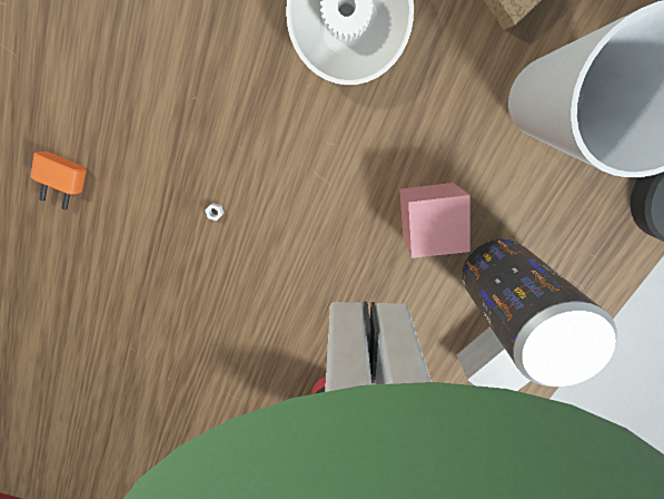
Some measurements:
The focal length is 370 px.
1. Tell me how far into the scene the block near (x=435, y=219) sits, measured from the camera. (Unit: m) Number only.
0.283
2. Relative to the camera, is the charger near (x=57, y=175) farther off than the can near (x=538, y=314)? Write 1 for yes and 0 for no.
1
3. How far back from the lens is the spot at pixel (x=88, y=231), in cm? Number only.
34.5
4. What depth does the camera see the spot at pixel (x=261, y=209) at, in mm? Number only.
332
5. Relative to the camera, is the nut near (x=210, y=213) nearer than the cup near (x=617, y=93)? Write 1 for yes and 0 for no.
0
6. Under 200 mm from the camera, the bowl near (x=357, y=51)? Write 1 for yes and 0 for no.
0
